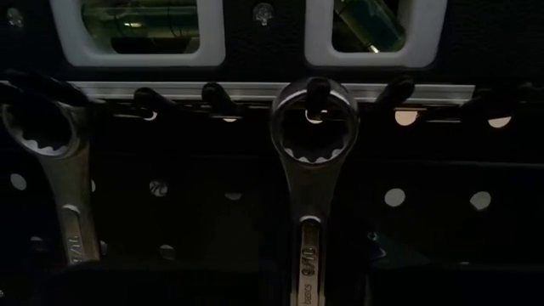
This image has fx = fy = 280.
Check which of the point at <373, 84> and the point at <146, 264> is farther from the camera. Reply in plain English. Between the point at <373, 84> and the point at <146, 264>, the one lying at greater depth is the point at <373, 84>.
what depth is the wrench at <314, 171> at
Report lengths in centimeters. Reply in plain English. The picture puts the wrench at <314, 171> at a depth of 8 centimeters.
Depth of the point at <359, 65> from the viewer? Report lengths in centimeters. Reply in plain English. The distance between the lens and the point at <359, 65> is 7 centimeters.
